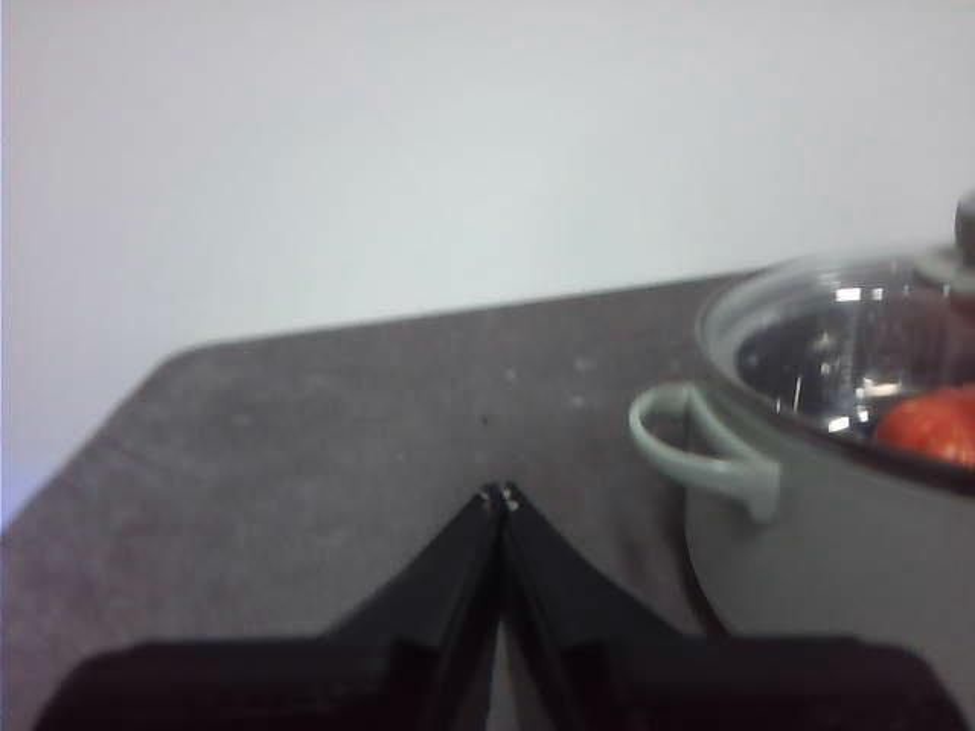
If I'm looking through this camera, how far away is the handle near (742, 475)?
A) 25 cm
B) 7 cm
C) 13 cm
A)

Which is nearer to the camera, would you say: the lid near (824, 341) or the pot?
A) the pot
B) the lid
A)

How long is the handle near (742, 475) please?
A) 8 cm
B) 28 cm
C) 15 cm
A)

